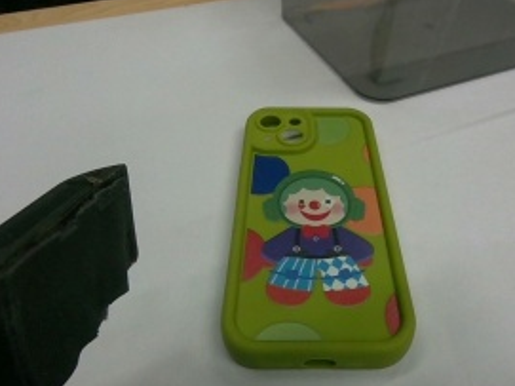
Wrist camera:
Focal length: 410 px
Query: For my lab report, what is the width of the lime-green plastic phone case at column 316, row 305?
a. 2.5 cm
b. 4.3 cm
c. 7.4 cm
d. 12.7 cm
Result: c.
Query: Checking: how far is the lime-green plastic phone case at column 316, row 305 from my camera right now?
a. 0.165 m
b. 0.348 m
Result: a.
